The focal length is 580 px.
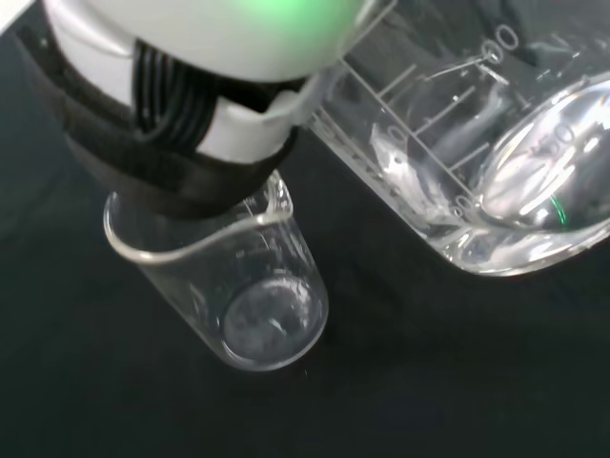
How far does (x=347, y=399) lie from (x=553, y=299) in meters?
0.101

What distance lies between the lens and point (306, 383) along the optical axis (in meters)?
0.267

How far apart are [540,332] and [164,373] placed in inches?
7.02

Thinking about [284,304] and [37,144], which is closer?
[284,304]

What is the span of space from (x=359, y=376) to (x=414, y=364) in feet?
0.081

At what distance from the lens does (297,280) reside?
0.304m

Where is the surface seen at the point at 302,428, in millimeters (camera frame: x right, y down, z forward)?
(-2, 86, 253)

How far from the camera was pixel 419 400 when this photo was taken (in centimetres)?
24.7

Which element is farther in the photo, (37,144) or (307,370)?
(37,144)

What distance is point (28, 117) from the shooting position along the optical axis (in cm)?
50.6

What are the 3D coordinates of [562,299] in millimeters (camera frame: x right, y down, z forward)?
(112, 30, 258)

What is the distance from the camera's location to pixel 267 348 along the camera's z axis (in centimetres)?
28.4

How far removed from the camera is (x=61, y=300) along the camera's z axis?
0.348 meters

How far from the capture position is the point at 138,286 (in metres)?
0.337

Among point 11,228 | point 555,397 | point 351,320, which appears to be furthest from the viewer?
point 11,228

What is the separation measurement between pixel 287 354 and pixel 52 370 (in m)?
0.134

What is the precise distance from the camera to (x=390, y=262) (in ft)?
0.973

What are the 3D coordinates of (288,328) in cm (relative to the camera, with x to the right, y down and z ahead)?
(-1.0, 4.9, 28.7)

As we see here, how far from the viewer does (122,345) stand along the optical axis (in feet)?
1.023

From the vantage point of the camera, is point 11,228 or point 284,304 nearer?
point 284,304

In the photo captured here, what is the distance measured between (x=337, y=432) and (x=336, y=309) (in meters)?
0.061

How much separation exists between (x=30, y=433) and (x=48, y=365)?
3.8cm

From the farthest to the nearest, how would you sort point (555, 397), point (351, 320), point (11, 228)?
point (11, 228) → point (351, 320) → point (555, 397)
